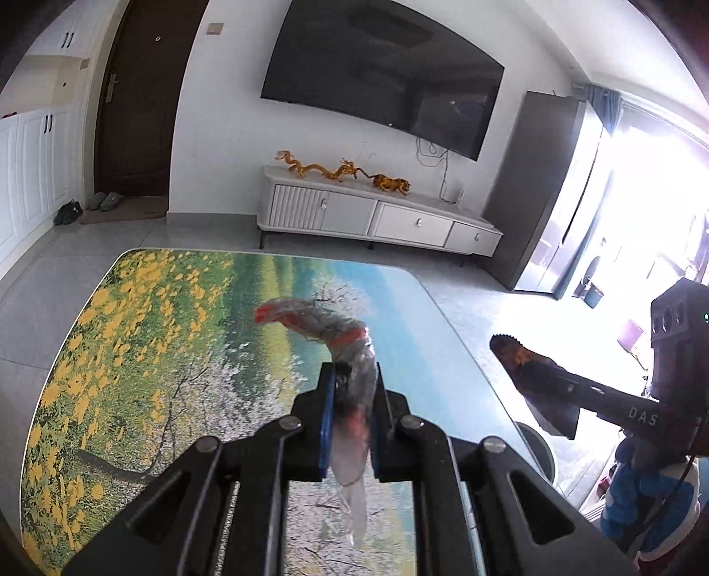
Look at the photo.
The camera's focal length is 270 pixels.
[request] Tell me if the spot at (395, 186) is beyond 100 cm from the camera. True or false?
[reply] true
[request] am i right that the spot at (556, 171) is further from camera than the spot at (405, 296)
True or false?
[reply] true
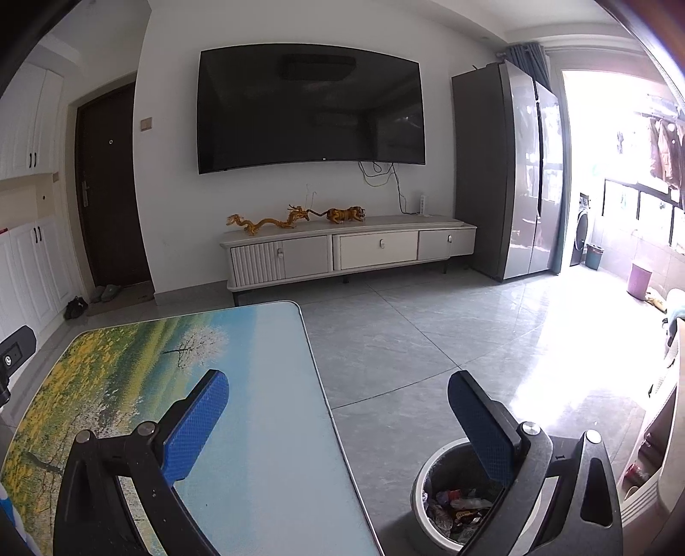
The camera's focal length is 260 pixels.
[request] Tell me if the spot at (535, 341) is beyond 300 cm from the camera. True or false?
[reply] false
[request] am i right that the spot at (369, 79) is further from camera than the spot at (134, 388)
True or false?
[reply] true
